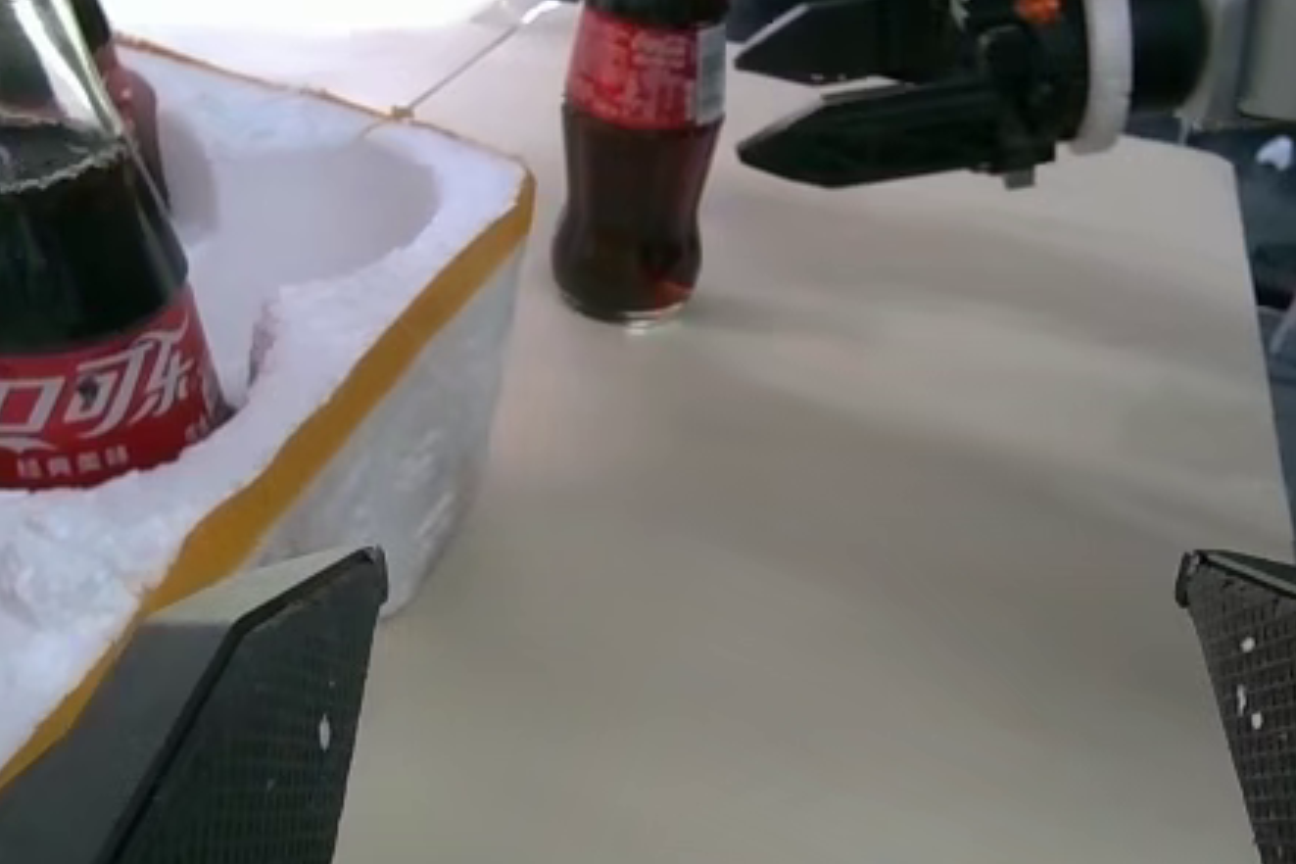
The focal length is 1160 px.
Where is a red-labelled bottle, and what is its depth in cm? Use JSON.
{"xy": [642, 110], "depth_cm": 38.3}
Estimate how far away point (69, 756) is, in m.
0.065
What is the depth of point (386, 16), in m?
0.643
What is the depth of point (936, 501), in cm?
37.7
